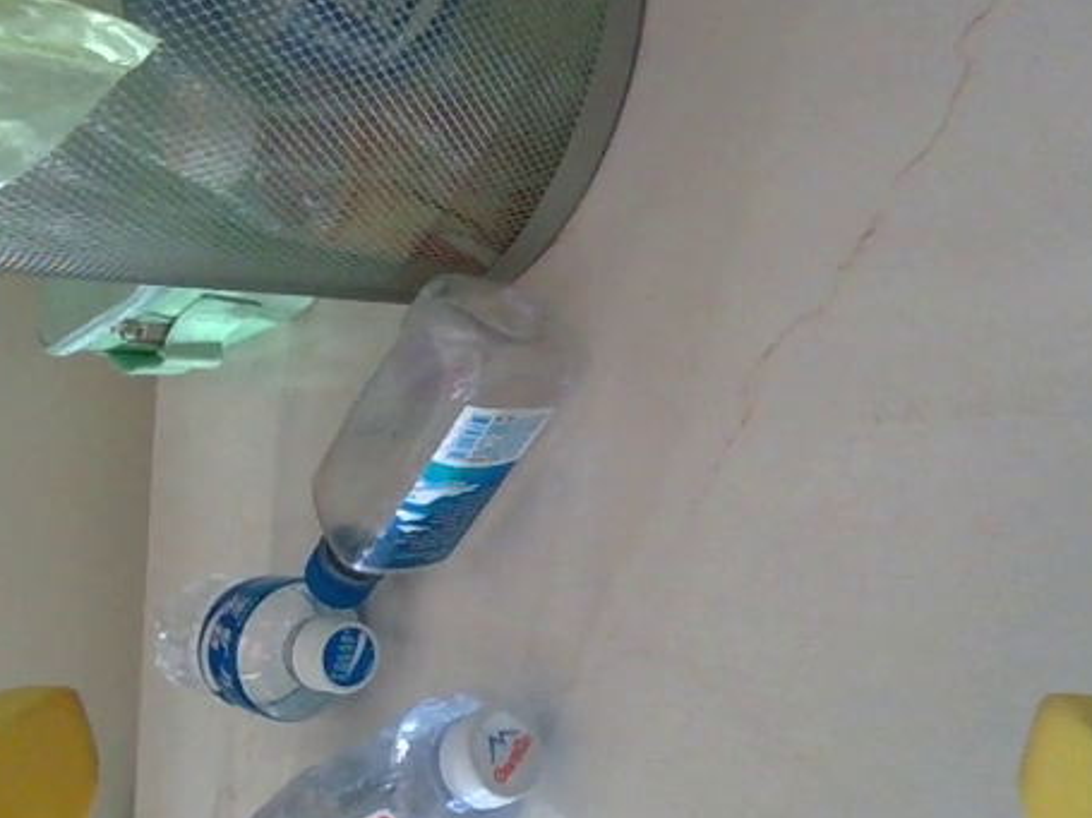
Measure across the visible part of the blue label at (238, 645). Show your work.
Actual span ~ 5.4 cm
Endpoints: (226, 700), (254, 579)
Span in the image = sqrt((254 - 226)**2 + (700 - 579)**2) = 124 px
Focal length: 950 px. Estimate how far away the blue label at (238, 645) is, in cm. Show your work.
Depth = focal length * actual span / span in the image = 950 * 5.4 / 124 = 41.4 cm
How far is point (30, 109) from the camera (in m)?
0.226
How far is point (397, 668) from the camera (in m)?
0.421
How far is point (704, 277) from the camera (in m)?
0.299
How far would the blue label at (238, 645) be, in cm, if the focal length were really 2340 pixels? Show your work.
Depth = focal length * actual span / span in the image = 2340 * 5.4 / 124 = 101.9 cm
